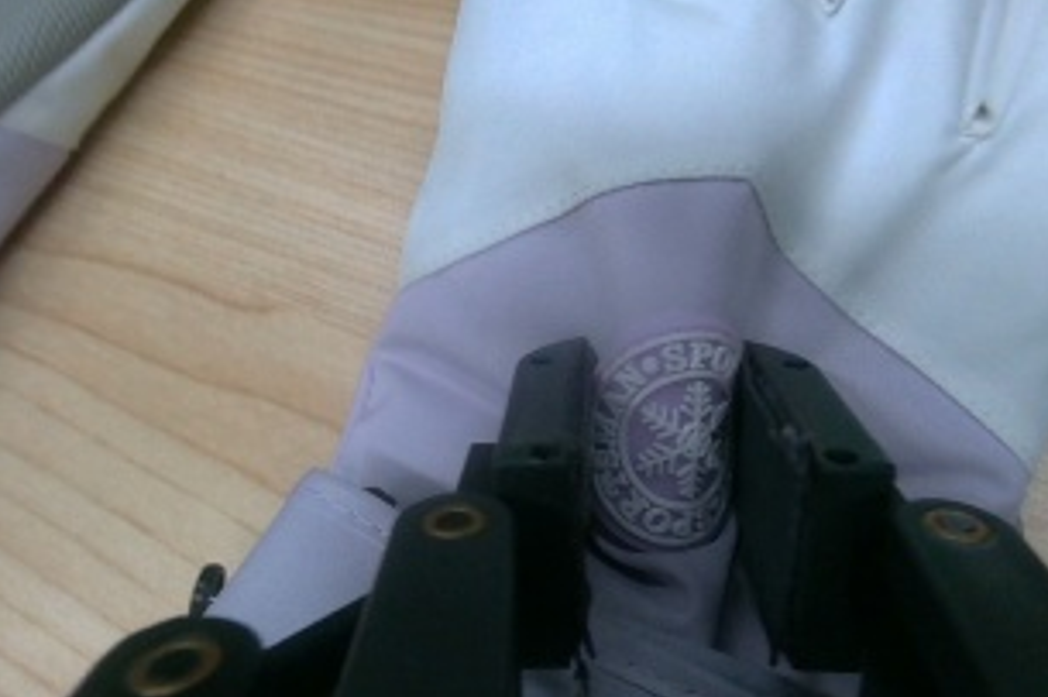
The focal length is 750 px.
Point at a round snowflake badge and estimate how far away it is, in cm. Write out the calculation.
Location: (661, 417)
Endpoints: (654, 547), (670, 339)
Apparent size = √((670 − 654)² + (547 − 339)²) = 209 px
True size ≈ 2.6 cm
Depth = focal length × true size ÷ apparent size = 750 × 2.6 ÷ 209 = 9.3 cm
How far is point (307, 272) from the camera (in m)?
0.142
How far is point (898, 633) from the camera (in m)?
0.065
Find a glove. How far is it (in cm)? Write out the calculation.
Location: (792, 156)
Endpoints: (422, 200), (1040, 449)
Apparent size = √((1040 − 422)² + (449 − 200)²) = 666 px
True size ≈ 10.1 cm
Depth = focal length × true size ÷ apparent size = 750 × 10.1 ÷ 666 = 11.4 cm
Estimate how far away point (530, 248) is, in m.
0.105
